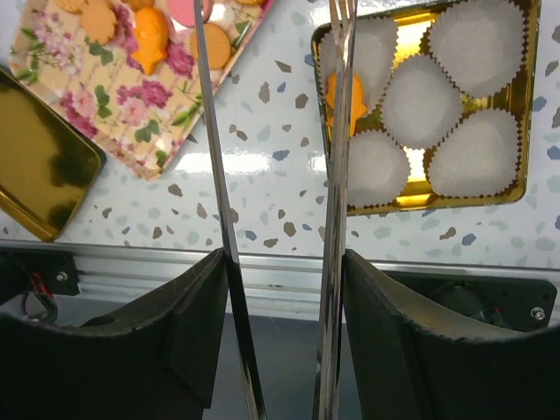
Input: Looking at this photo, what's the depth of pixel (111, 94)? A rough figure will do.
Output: Around 0.40 m.
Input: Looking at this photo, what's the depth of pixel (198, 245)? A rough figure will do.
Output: Around 0.45 m.
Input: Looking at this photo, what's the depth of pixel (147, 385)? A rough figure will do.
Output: Around 0.06 m.
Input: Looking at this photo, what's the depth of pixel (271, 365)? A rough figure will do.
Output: Around 0.49 m.
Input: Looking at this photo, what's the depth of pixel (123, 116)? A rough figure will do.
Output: Around 0.40 m.
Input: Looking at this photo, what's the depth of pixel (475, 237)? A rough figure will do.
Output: Around 0.37 m.
